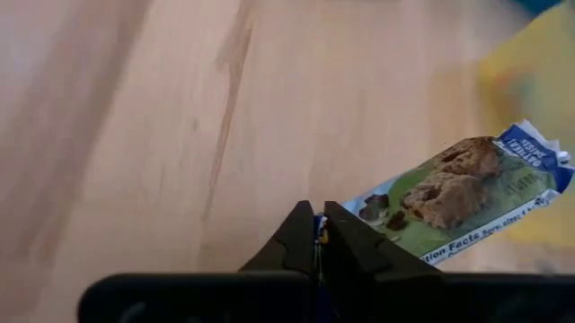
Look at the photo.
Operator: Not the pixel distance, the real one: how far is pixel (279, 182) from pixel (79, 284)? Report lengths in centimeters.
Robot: 8.2 cm
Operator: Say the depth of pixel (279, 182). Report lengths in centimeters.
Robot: 13.5 cm
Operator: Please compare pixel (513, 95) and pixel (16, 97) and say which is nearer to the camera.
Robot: pixel (16, 97)
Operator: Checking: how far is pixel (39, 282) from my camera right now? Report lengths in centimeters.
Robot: 8.7 cm
